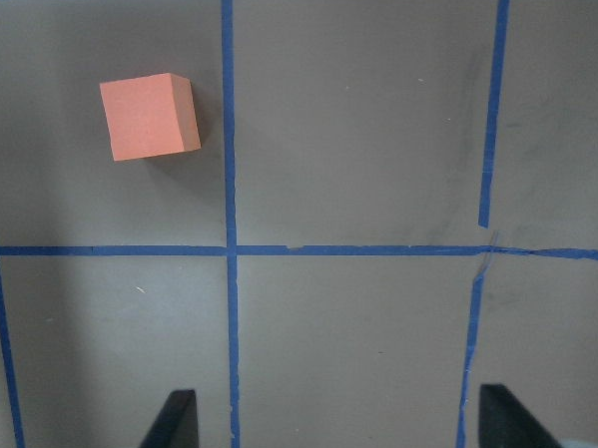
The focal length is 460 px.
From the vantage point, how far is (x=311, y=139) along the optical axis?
0.433 m

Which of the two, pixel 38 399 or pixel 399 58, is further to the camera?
pixel 38 399

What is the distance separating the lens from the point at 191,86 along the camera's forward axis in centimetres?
42.6

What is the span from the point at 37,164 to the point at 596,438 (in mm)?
640

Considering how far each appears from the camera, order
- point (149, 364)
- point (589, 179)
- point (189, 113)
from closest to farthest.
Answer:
point (189, 113) < point (589, 179) < point (149, 364)

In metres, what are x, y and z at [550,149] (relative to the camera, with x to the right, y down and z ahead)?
(0.234, -0.070, 0.431)

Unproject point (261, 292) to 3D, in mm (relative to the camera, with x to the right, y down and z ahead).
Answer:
(-38, 69, 464)

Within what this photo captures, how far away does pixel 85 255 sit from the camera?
45.9 centimetres

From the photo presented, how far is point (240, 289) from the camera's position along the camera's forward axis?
18.25 inches

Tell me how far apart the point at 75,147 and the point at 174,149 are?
126 millimetres

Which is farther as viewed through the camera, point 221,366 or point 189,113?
point 221,366

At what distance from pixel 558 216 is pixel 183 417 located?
42.6 cm

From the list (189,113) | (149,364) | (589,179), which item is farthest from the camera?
(149,364)

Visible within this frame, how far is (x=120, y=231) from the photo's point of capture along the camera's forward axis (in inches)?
17.87

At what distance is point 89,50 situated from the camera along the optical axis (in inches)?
16.58

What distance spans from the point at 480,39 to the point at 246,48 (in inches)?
8.22

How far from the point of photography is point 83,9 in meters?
0.414

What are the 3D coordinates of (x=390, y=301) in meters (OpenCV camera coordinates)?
(0.092, 0.078, 0.464)

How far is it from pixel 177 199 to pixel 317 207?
0.135 m

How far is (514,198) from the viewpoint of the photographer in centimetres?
44.1

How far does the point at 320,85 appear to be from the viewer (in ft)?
1.388

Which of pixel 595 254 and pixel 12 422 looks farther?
pixel 12 422

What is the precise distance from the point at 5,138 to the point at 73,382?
0.843 feet
